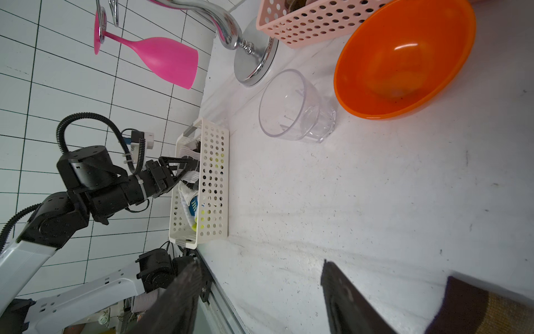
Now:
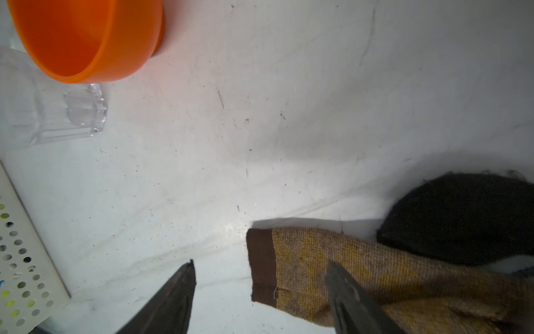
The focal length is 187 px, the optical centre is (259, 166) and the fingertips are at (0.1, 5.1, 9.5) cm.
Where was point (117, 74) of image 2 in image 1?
[390, 120]
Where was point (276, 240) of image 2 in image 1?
[494, 305]
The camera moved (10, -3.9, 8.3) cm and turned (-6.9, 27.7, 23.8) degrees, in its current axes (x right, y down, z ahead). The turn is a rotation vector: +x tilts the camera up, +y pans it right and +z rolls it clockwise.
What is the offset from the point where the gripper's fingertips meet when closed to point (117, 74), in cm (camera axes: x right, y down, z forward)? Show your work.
Same point in image 1: (390, 120)
Lens distortion: small
Corrected for the turn = (390, 120) rotated by (6.9, -27.7, -23.8) degrees = (259, 78)
Parallax in x = 259 − 117 = 142 px
Pixels from centre = 259 − 259 = 0 px
Depth = (focal length × move right − pixels from centre × move ahead) ÷ parallax = (187 × 10 − 0 × 8.3) ÷ 142 = (1870 − 0) ÷ 142 = 1870 ÷ 142 = 13.2 cm
Right of the camera ≈ -10.0 cm
Down from the camera ≈ -6.1 cm
From the fingertips = (right, down, depth) − fingertips = (-10.0, -6.1, 13.2) − (0.1, 5.1, 9.5) = (-10.1, -11.2, 3.7) cm
Between the fingers? no
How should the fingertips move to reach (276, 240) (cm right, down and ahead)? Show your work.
Same point in image 1: (494, 305)
Lens distortion: small
Corrected for the turn = (494, 305) rotated by (6.9, -27.7, -23.8) degrees = (355, 183)
Parallax in x = 355 − 276 = 79 px
Pixels from centre = 355 − 259 = 96 px
Depth = (focal length × move right − pixels from centre × move ahead) ÷ parallax = (187 × 10 − 96 × 8.3) ÷ 79 = (1870 − 796.8) ÷ 79 = 1073.2 ÷ 79 = 13.6 cm
Right of the camera ≈ 1.3 cm
Down from the camera ≈ 5.0 cm
From the fingertips = (right, down, depth) − fingertips = (1.3, 5.0, 13.6) − (0.1, 5.1, 9.5) = (1.2, -0.1, 4.1) cm
Between the fingers? no
